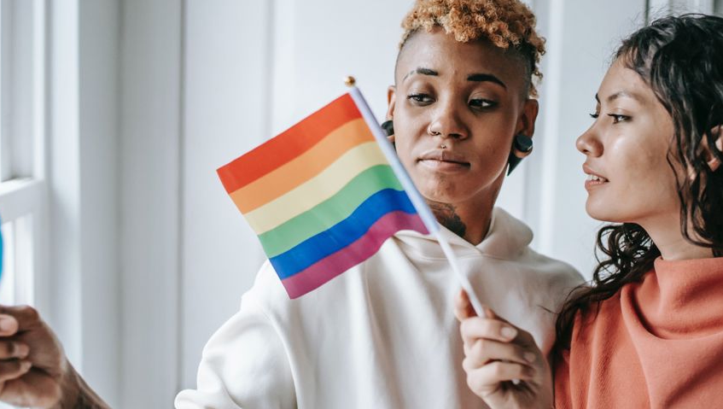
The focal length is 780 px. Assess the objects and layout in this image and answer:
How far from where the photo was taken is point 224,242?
156 centimetres

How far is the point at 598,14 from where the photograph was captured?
1.55 m

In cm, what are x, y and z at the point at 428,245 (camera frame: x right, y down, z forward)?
(10, 6, 118)

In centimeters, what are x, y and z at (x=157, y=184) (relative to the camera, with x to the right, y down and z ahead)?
(-40, -4, 153)

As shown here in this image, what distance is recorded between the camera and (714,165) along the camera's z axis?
3.44 feet

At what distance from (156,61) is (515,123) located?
2.35 feet

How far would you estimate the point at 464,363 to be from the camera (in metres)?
0.92

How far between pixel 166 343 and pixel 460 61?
2.81 ft

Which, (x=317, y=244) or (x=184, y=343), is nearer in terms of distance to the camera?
(x=317, y=244)

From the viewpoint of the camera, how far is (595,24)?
155 centimetres

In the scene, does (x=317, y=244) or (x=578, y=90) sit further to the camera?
(x=578, y=90)

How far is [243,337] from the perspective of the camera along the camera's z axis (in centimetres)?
110

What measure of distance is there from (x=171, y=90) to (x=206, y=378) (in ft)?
2.14

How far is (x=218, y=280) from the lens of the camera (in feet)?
5.16

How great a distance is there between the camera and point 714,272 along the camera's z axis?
1.04m

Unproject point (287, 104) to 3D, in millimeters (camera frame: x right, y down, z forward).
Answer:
(-146, -196, 1538)

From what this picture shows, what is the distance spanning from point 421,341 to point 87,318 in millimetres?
593

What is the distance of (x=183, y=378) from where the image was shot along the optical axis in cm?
160

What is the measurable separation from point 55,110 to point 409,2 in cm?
69

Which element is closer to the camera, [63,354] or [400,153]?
[63,354]

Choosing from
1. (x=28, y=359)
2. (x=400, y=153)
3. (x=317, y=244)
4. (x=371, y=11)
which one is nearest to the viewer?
(x=28, y=359)

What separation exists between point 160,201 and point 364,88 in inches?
18.0

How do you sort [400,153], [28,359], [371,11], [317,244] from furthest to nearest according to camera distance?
[371,11]
[400,153]
[317,244]
[28,359]
